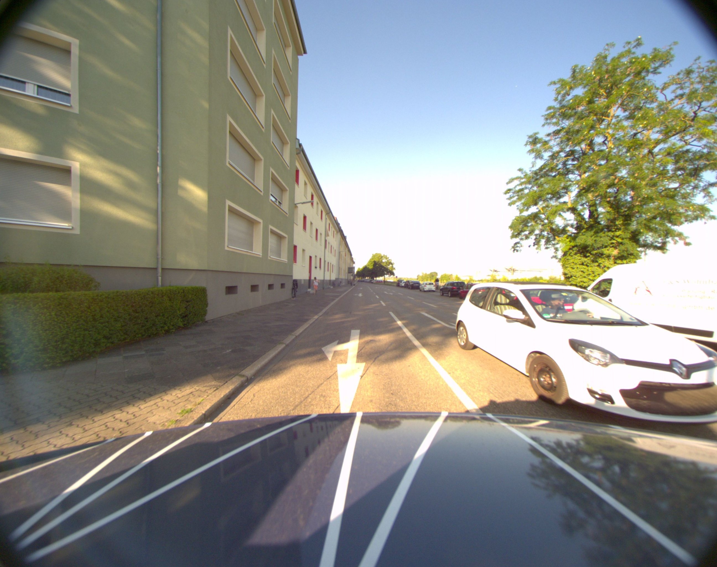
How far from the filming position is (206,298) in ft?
25.7

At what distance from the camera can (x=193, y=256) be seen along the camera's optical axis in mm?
7437

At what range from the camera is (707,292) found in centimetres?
625

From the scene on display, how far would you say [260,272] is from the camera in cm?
1170

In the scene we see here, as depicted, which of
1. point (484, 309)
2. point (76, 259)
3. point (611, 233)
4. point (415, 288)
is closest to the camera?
point (484, 309)

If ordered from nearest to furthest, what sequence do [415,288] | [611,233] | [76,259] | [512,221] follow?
[76,259]
[611,233]
[512,221]
[415,288]

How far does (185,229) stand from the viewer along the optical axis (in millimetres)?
7291

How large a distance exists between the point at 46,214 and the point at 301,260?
14.8 metres

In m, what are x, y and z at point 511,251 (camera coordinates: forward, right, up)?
(20.60, 12.42, 2.83)

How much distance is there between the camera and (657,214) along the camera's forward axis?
43.3ft

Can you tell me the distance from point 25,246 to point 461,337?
9.89 meters

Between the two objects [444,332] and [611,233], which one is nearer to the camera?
[444,332]

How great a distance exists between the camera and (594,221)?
55.5 feet

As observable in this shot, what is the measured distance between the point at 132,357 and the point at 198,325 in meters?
2.32

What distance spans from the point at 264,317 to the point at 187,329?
3.51 meters

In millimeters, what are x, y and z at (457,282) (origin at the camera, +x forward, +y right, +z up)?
(25494, 9906, 376)

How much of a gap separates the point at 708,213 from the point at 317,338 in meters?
21.5

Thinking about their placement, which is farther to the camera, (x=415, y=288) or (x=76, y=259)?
(x=415, y=288)

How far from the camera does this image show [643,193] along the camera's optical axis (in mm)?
12209

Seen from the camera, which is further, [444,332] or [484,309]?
[444,332]

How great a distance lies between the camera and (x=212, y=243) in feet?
26.1

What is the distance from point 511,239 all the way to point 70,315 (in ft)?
79.8

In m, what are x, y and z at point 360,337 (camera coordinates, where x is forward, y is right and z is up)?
(7.14, 0.01, -1.45)
